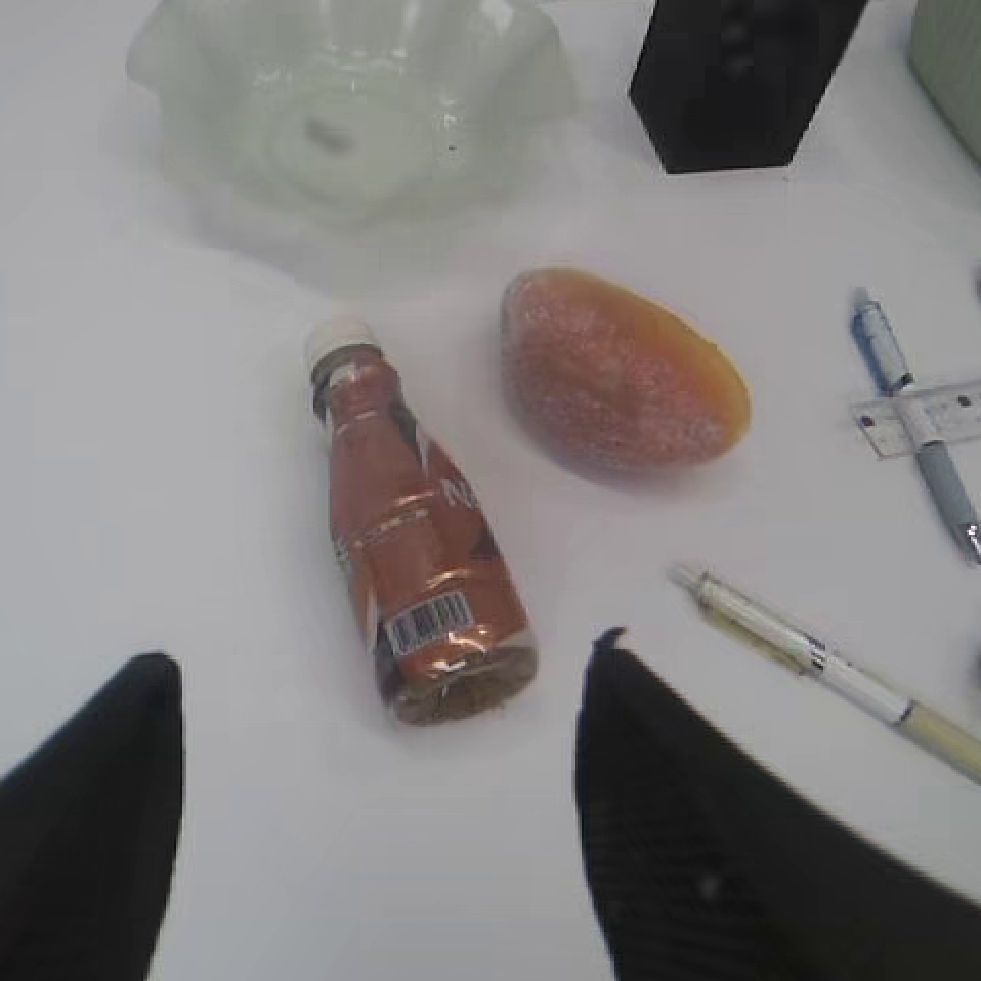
Operator: How far should the hand move laterally to line up with the bottle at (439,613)?
A) 0.022 meters to the right
B) 0.022 meters to the left
Robot: A
Operator: The grey pen at (873,328) is on the left or the right of the end effector?
A) right
B) left
Robot: A
Operator: Would the grey pen at (873,328) remain out ahead of the end effector after it moves 0.2 meters forward?
A) Yes
B) No
Robot: A
